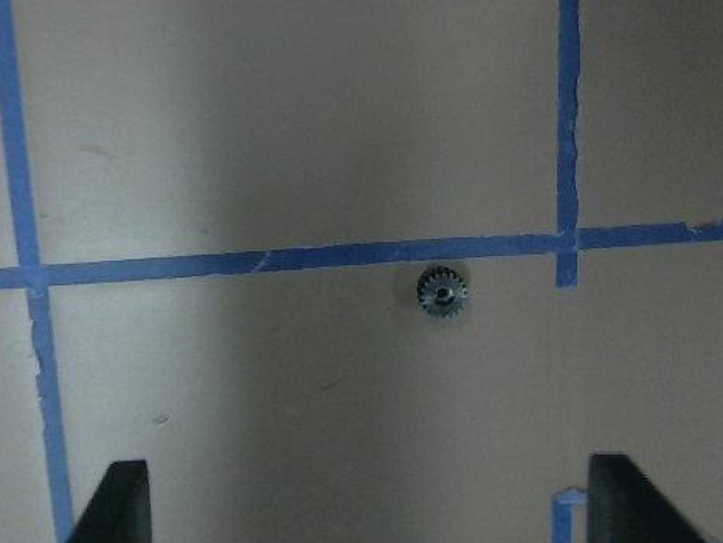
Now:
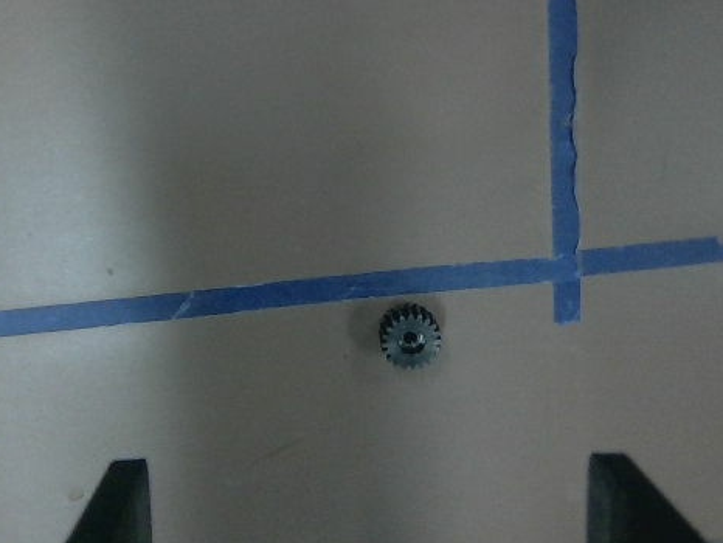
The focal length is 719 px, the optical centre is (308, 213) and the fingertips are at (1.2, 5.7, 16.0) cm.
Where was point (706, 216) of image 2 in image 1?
[678, 206]
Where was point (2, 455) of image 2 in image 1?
[103, 383]
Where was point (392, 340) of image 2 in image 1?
[428, 294]
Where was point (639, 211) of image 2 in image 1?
[625, 200]
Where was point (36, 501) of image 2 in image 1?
[126, 425]
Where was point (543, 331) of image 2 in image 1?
[547, 293]
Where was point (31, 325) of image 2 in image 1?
[137, 273]
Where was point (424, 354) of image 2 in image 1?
[453, 306]
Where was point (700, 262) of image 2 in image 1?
[672, 243]
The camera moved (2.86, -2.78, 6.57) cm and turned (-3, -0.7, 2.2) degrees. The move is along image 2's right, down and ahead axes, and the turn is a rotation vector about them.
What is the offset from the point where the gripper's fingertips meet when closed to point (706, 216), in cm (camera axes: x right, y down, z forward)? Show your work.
In image 1: (678, 206)
Lens distortion: small
With the camera's turn undone = (678, 206) rotated by (3, 0.7, -2.2) degrees = (689, 154)
Disparity in y = 154 − 216 = -62 px
Pixels from centre = 154 − 213 = -59 px
Depth = (focal length × move down − pixels from centre × move ahead) / disparity = (719 × (-2.78) − (-59) × 6.57) / (-62) = (-1998.82 − (-387.63)) / (-62) = -1611.19 / (-62) = 26.0 cm
Right of the camera = (x − centre x) × depth / focal length = (706 − 308) × 26.0 / 719 = 14.4 cm
Down from the camera = (y − centre y) × depth / focal length = (216 − 213) × 26.0 / 719 = 0.1 cm
Offset = (right, down, depth) − fingertips = (14.4, 0.1, 26.0) − (1.2, 5.7, 16.0) = (13.2, -5.6, 10.0) cm
Between the fingers? no
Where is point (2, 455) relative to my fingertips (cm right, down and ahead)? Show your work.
In image 1: (103, 383)
Lens distortion: small
With the camera's turn undone = (103, 383) rotated by (3, 0.7, -2.2) degrees = (121, 351)
Disparity in x = 121 − 2 = 119 px
Pixels from centre = 121 − 308 = -187 px
Depth = (focal length × move right − pixels from centre × move ahead) / disparity = (719 × 2.86 − (-187) × 6.57) / 119 = (2056.34 − (-1228.59)) / 119 = 3284.93 / 119 = 27.6 cm
Right of the camera = (x − centre x) × depth / focal length = (2 − 308) × 27.6 / 719 = -11.7 cm
Down from the camera = (y − centre y) × depth / focal length = (455 − 213) × 27.6 / 719 = 9.3 cm
Offset = (right, down, depth) − fingertips = (-11.7, 9.3, 27.6) − (1.2, 5.7, 16.0) = (-12.9, 3.6, 11.6) cm
Between the fingers? no
